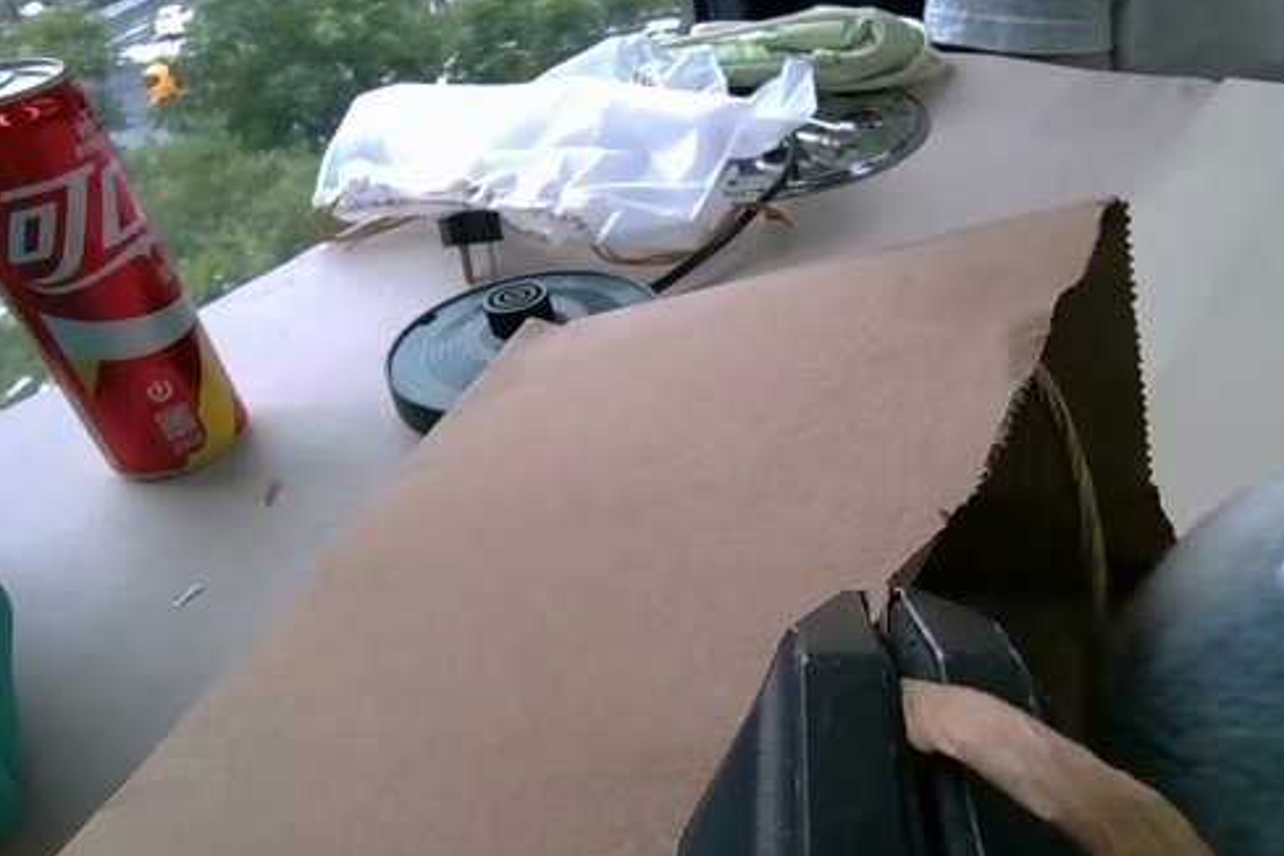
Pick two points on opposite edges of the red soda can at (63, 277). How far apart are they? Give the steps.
Real size ~ 5.4 cm
Edges: (9, 307), (153, 230)
Size in pixels = sqrt((153 - 9)**2 + (307 - 230)**2) = 163 px
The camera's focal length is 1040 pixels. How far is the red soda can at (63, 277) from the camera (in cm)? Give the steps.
Depth = focal length * real size / size in pixels = 1040 * 5.4 / 163 = 34.5 cm
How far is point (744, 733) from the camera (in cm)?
7.2
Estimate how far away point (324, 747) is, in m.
0.157
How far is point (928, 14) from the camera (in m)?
0.838
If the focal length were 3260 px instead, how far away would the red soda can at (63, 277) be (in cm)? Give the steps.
Depth = focal length * real size / size in pixels = 3260 * 5.4 / 163 = 108.0 cm
